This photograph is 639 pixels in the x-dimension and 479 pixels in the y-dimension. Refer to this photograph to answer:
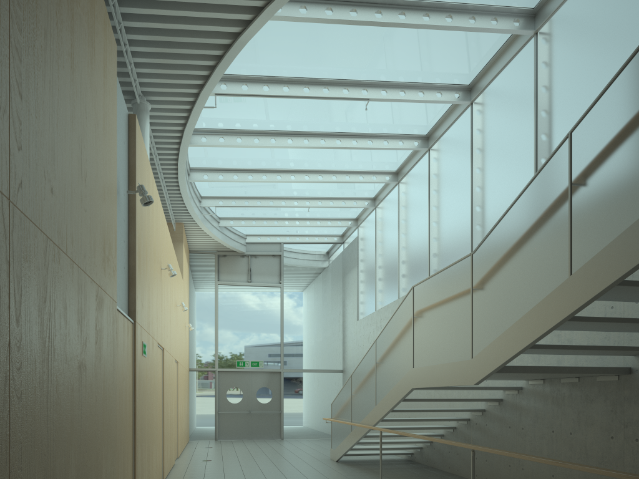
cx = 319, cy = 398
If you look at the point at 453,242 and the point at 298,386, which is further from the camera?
the point at 298,386

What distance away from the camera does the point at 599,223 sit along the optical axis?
11.0ft

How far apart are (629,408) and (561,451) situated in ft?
3.79

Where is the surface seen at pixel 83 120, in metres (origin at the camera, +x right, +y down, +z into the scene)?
(-1.41, -1.66, 3.17)

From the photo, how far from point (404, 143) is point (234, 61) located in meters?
3.85

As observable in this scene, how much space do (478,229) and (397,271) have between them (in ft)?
12.1

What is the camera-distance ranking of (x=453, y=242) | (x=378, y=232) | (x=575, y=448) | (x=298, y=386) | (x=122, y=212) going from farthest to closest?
(x=298, y=386), (x=378, y=232), (x=453, y=242), (x=575, y=448), (x=122, y=212)

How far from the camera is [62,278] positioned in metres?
2.73

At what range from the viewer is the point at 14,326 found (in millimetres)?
2091

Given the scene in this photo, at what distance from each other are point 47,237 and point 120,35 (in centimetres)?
432

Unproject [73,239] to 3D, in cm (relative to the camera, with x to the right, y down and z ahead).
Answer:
(-137, -88, 295)

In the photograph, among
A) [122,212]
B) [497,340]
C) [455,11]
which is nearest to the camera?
[497,340]

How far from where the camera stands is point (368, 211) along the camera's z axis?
13.9 meters

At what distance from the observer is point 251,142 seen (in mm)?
9375

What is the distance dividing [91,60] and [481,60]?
6.25 m

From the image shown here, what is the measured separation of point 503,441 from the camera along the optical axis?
735 centimetres

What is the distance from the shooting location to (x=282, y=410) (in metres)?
16.3

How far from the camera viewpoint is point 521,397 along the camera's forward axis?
6932mm

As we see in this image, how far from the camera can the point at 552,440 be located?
6.29 m

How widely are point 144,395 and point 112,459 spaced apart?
1936 mm

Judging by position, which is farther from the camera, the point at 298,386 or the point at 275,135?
the point at 298,386

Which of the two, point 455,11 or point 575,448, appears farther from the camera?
point 455,11

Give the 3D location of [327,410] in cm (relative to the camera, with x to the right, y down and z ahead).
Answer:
(26, 39, 1662)
